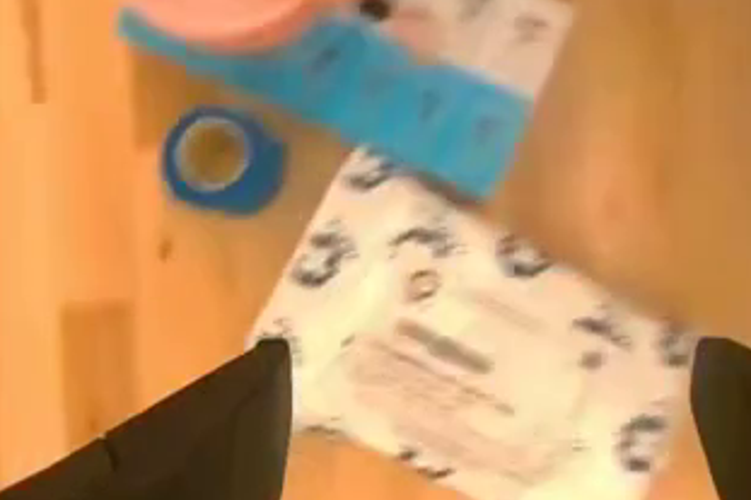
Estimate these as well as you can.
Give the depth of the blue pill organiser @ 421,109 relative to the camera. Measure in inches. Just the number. 13.5
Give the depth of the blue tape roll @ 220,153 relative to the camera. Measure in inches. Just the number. 13.4
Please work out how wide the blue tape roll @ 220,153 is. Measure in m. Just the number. 0.052
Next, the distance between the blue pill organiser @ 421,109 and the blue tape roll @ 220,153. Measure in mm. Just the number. 89
